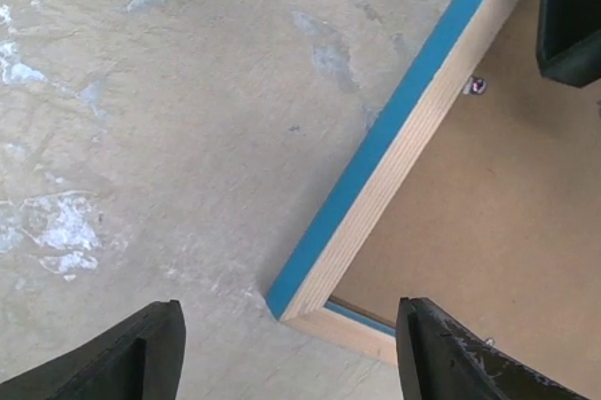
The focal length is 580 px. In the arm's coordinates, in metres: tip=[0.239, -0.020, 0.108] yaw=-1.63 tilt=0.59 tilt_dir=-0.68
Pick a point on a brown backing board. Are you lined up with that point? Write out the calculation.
Brown backing board: at (560, 234)
Going straight down, the gripper lands at: (213, 194)
Offset right in the picture ≈ 0.185 m
Offset up in the picture ≈ -0.043 m
Picture right, in the arm's axes = (cos(yaw), sin(yaw)) = (cos(-1.63), sin(-1.63)) = (-0.059, -0.998)
Picture up, in the arm's axes = (-sin(yaw), cos(yaw)) = (0.998, -0.059)
Move = offset right × picture right + offset up × picture up = 0.185 × (-0.059, -0.998) + (-0.043) × (0.998, -0.059) = (-0.054, -0.182) m
New position = tip + move = (0.239, -0.020) + (-0.054, -0.182) = (0.185, -0.202) m
Distance to move = √((-0.054)² + (-0.182)²) = 0.190 m
Lined up (within 0.02 m)? 0.190 ≥ 0.02, so no
